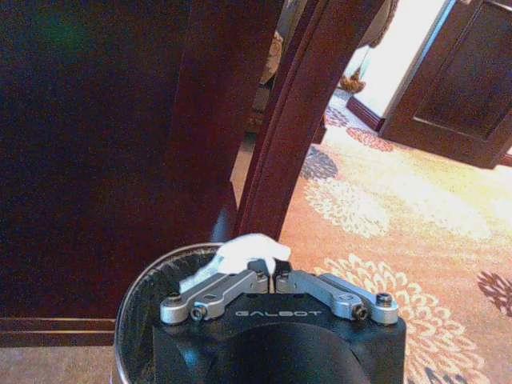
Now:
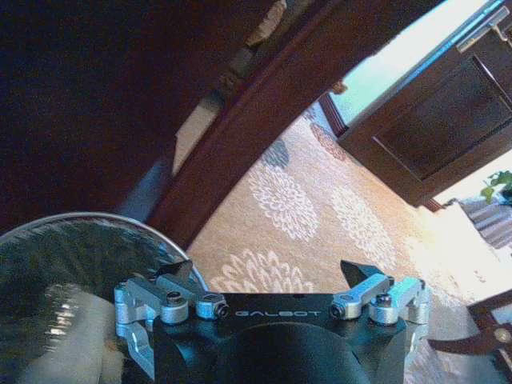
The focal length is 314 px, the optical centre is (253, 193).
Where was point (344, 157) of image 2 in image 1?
[391, 147]
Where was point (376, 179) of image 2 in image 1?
[434, 156]
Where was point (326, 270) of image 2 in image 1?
[415, 256]
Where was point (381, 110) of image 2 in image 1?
[410, 90]
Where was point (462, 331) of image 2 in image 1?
out of view
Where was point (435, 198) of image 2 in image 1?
[510, 152]
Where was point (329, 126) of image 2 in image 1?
[365, 125]
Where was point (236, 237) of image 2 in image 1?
[313, 250]
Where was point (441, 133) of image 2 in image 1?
[484, 85]
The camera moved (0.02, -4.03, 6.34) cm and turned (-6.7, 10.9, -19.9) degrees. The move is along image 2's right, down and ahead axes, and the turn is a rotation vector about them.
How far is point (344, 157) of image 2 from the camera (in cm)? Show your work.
Same point in image 1: (391, 147)
Lens distortion: small
Corrected for the turn = (391, 147) rotated by (6.7, -10.9, 19.9) degrees = (340, 151)
Shift in y = 151 - 157 = -6 px, too small to triangulate
Estimated depth ≈ 186.7 cm
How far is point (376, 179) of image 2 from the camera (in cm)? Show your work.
Same point in image 1: (434, 156)
Lens distortion: small
Corrected for the turn = (434, 156) rotated by (6.7, -10.9, 19.9) degrees = (371, 173)
Shift in y = 173 - 179 = -6 px, too small to triangulate
Estimated depth ≈ 204.7 cm
